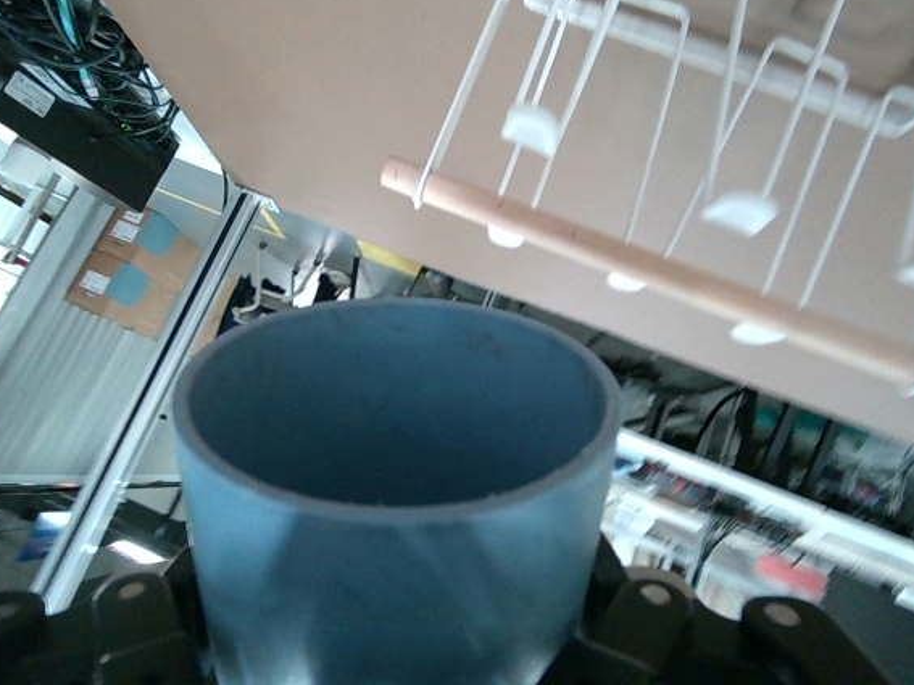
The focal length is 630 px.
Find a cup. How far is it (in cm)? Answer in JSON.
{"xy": [392, 518], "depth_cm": 7.9}
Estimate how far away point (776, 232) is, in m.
0.522
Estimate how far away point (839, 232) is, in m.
0.488
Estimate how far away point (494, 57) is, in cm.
44.9
